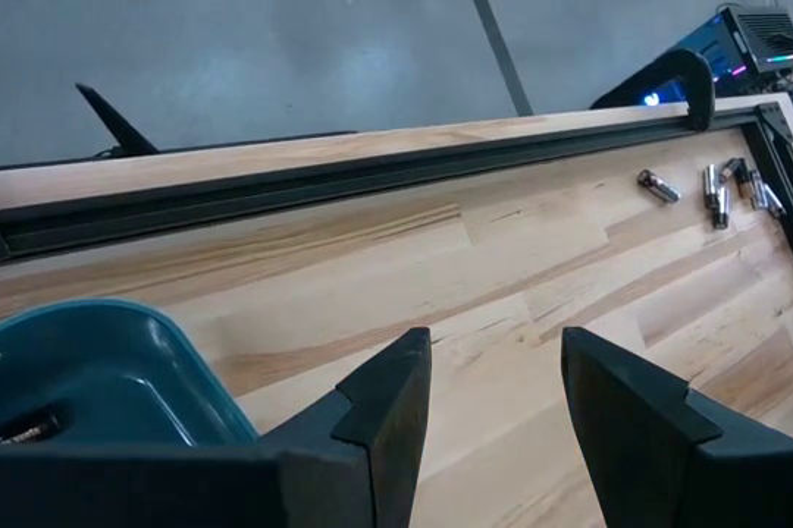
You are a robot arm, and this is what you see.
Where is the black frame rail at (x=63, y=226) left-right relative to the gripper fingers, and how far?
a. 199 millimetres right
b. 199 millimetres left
b. 199 millimetres left

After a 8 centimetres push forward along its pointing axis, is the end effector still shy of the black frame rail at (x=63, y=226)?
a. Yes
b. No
a. Yes

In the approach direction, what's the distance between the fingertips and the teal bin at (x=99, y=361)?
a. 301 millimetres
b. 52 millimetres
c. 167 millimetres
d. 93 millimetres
d. 93 millimetres

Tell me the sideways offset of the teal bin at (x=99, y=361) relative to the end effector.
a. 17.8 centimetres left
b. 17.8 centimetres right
a. 17.8 centimetres left

